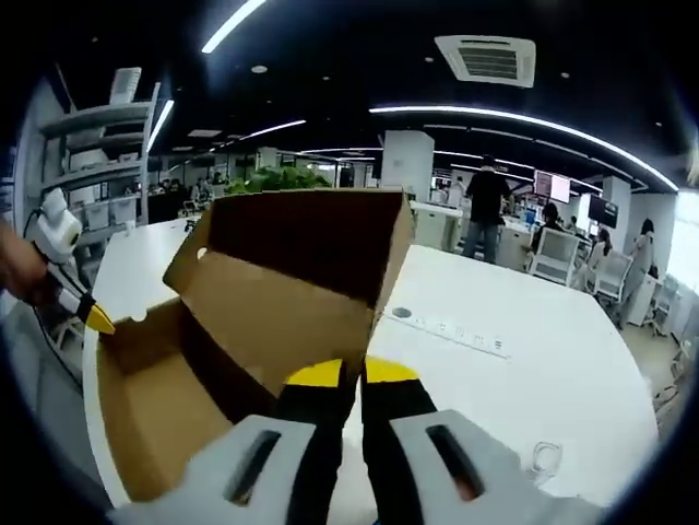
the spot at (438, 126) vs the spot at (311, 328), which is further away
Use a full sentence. As for the spot at (438, 126) and the spot at (311, 328), the farther away is the spot at (438, 126).
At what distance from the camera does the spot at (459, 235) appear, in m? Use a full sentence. The spot at (459, 235) sits 3.04 meters from the camera.
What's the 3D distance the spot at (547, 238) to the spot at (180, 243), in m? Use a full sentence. The distance separating the spot at (547, 238) and the spot at (180, 243) is roughly 2.80 meters.
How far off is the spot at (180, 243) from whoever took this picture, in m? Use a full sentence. In camera coordinates, the spot at (180, 243) has a depth of 0.80 meters.
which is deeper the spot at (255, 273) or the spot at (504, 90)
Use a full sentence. For the spot at (255, 273) versus the spot at (504, 90), the deeper object is the spot at (504, 90).
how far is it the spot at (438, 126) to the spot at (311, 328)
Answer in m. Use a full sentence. The direct distance between the spot at (438, 126) and the spot at (311, 328) works out to 5.60 meters.
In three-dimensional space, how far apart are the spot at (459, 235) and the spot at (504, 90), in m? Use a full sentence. The spot at (504, 90) lies at a distance from the spot at (459, 235) of about 2.34 meters.
